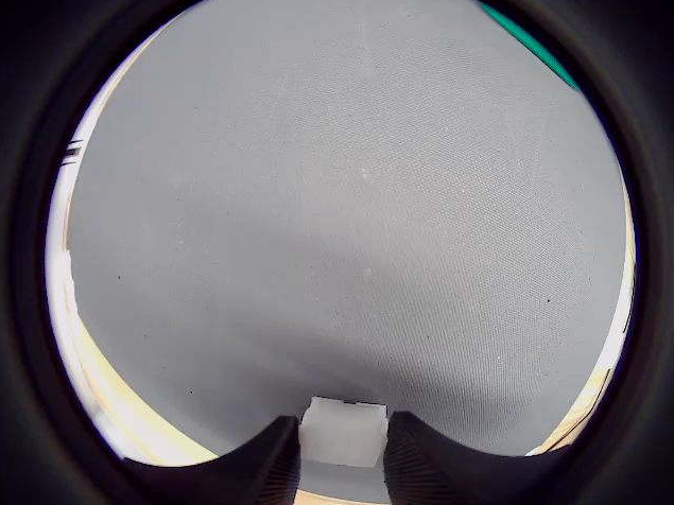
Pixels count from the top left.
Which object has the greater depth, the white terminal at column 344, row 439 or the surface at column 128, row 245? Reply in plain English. The surface at column 128, row 245 sits farther back.
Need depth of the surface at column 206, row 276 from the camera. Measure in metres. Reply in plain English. Close to 0.088 m.
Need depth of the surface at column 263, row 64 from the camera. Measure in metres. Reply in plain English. Its depth is about 0.077 m.
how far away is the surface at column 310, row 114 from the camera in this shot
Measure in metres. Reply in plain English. That's 0.078 m.
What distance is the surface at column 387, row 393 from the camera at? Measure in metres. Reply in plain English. The depth is 0.084 m.
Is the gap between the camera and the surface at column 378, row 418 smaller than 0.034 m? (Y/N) N
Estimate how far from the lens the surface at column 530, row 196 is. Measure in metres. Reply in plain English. Its depth is about 0.071 m.
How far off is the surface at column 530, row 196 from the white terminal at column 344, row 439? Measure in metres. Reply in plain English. approx 0.090 m
